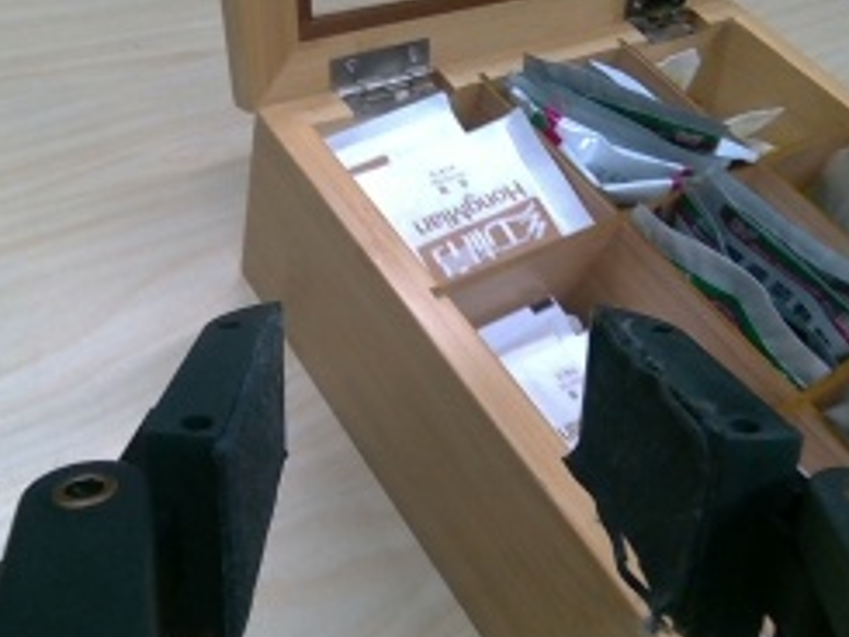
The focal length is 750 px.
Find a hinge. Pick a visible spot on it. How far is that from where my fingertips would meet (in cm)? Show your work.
Where the fingertips would meet: pixel (442, 371), depth ~ 11.2 cm
Hinge: pixel (382, 77), depth ~ 24.0 cm
Forward = object depth - fingertip depth = 24.0 - 11.2 = 12.8 cm
Right of the fingertips ~ -0.7 cm
Down from the fingertips ~ -8.7 cm
Distance = sqrt(forward**2 + right**2 + down**2) = sqrt(12.8**2 + (-0.7)**2 + (-8.7)**2) = 15.5 cm
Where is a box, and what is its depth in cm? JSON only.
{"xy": [462, 451], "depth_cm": 18.9}
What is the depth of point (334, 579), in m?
0.218
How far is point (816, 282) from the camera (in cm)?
21.0
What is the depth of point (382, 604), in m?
0.216
